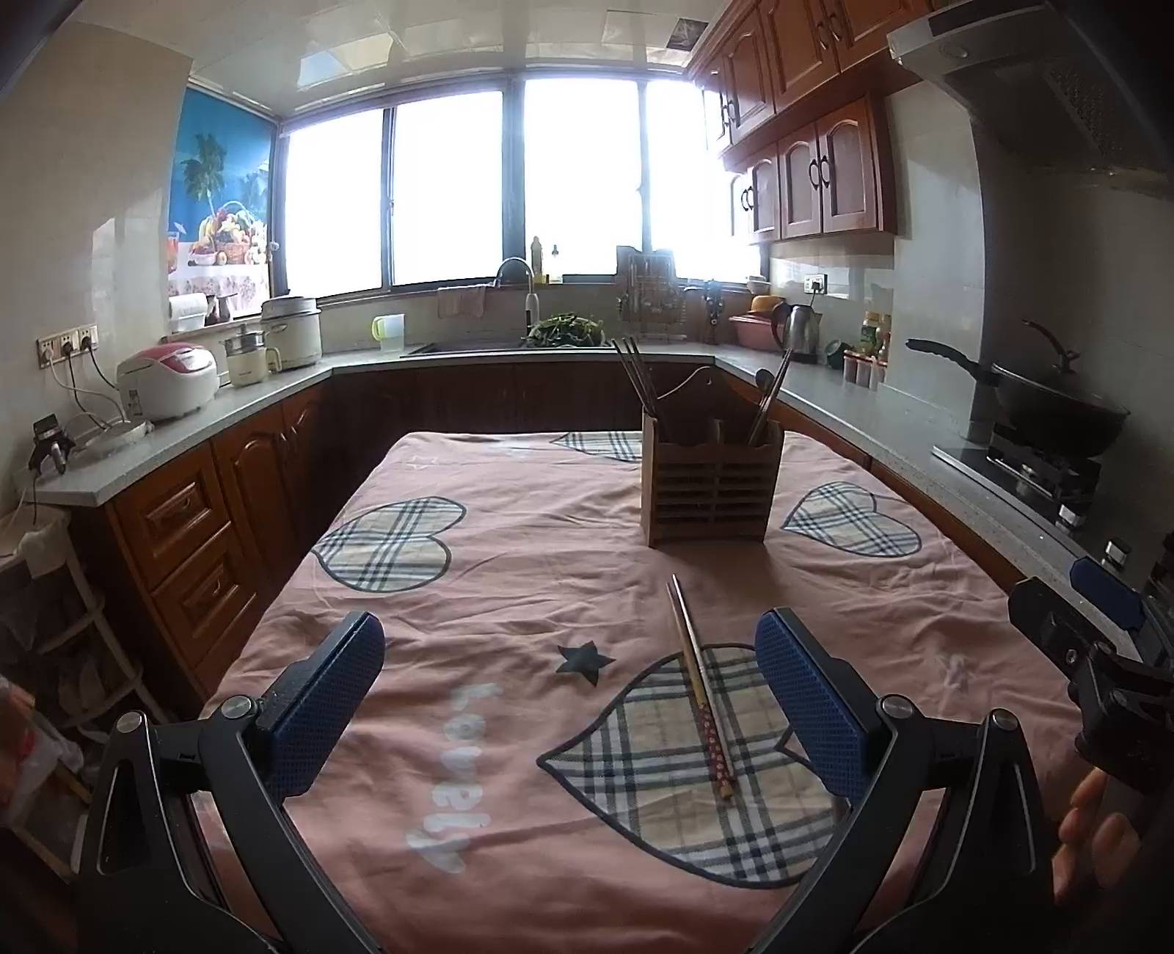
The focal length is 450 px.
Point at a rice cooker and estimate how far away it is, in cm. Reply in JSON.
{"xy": [181, 376], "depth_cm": 87.7}
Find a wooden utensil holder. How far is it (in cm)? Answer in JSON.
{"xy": [715, 488], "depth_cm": 46.2}
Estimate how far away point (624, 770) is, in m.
0.240
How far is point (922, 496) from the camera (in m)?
0.535
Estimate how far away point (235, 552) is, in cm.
97.9
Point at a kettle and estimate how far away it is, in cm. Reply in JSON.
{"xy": [800, 323], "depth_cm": 148.1}
